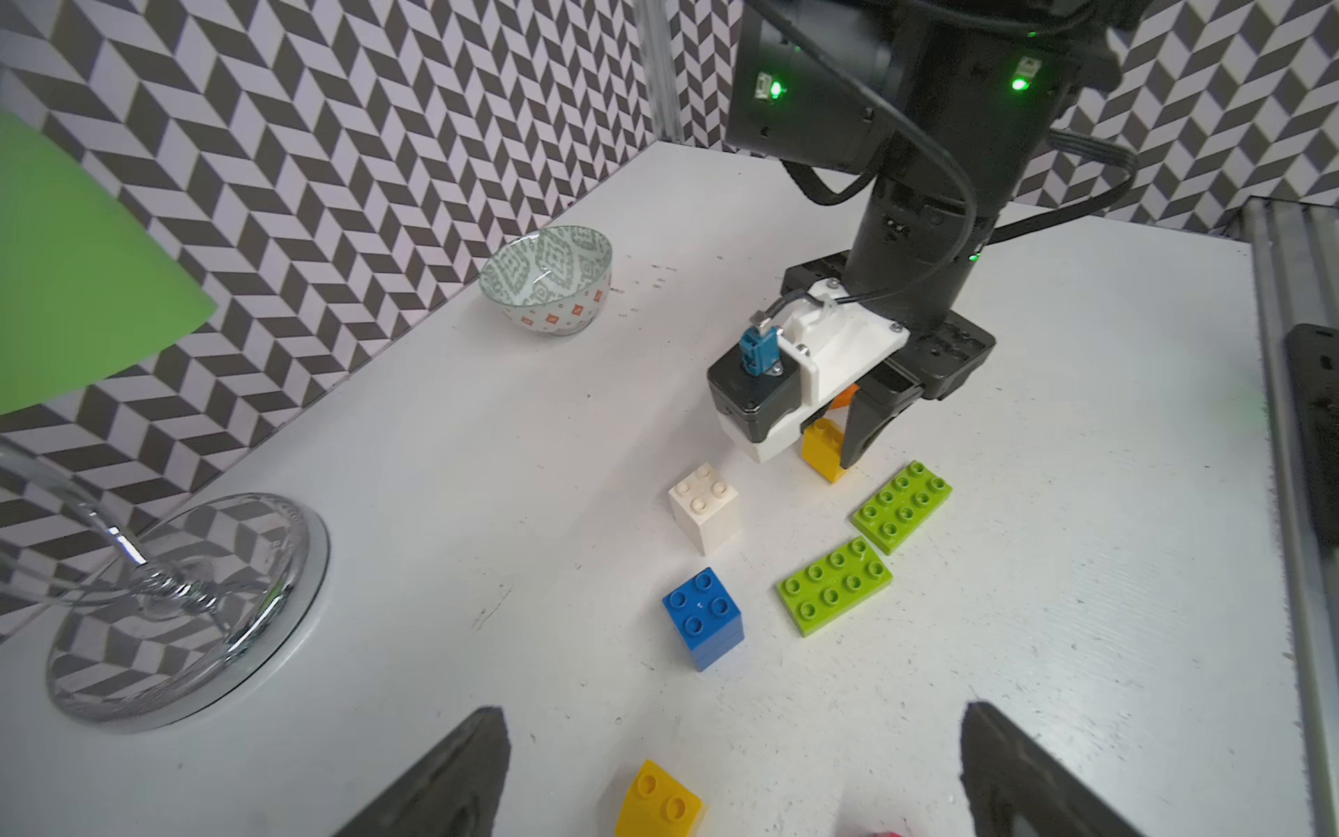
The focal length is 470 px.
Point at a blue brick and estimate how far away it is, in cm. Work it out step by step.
Pixel: (699, 605)
Edges: (680, 635), (732, 600)
Apparent span = √((732 - 680)² + (635 - 600)²) = 63 px
Actual span ≈ 3.1 cm
Depth = focal length × actual span / apparent span = 470 × 3.1 / 63 = 23.1 cm
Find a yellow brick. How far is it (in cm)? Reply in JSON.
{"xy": [662, 809], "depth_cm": 21.1}
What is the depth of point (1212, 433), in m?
0.321
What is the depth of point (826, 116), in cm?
17.1
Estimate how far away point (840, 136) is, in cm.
17.7
